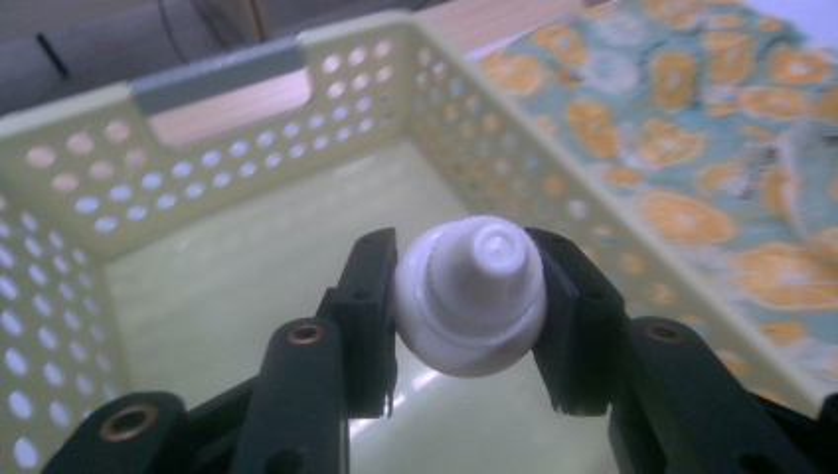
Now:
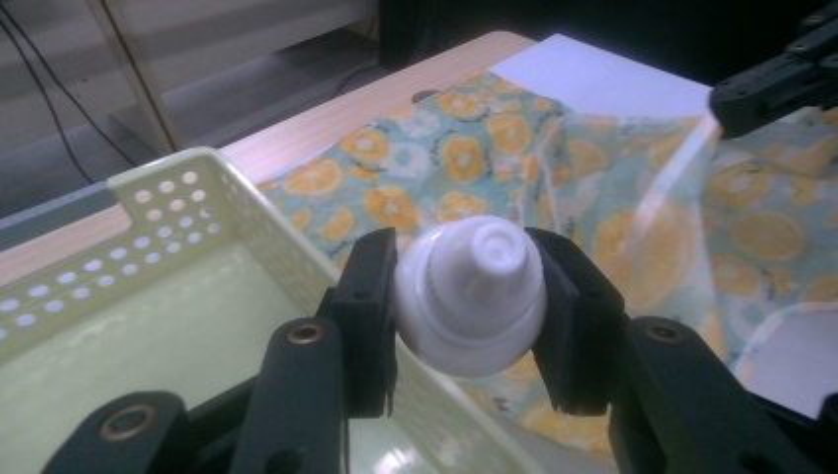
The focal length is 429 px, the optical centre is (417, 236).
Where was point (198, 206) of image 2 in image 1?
[380, 87]
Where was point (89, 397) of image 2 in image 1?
[258, 288]
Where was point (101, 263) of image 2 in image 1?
[274, 138]
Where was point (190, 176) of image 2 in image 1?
[384, 47]
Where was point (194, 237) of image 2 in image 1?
[365, 126]
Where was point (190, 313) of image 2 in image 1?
[359, 212]
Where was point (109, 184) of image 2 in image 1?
[301, 41]
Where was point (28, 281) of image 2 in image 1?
[202, 146]
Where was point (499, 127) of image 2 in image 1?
[719, 46]
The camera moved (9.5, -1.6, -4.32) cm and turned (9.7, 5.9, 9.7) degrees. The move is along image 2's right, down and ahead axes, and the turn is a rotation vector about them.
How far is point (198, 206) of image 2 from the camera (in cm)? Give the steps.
Same point in image 1: (380, 87)
Lens distortion: small
Corrected for the turn = (380, 87) rotated by (-9.7, -5.9, -9.7) degrees = (319, 174)
Parallax in x = 319 - 198 = 121 px
Pixels from centre = 319 - 417 = -98 px
Depth = (focal length * move right - pixels from centre * move ahead) / parallax = (429 * 9.5 - (-98) * (-4.32)) / 121 = (4075.5 - 423.36) / 121 = 3652.14 / 121 = 30.2 cm
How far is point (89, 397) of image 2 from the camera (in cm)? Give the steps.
Same point in image 1: (258, 288)
Lens distortion: small
Corrected for the turn = (258, 288) rotated by (-9.7, -5.9, -9.7) degrees = (216, 401)
Parallax in x = 216 - 89 = 127 px
Pixels from centre = 216 - 417 = -201 px
Depth = (focal length * move right - pixels from centre * move ahead) / parallax = (429 * 9.5 - (-201) * (-4.32)) / 127 = (4075.5 - 868.32) / 127 = 3207.18 / 127 = 25.3 cm
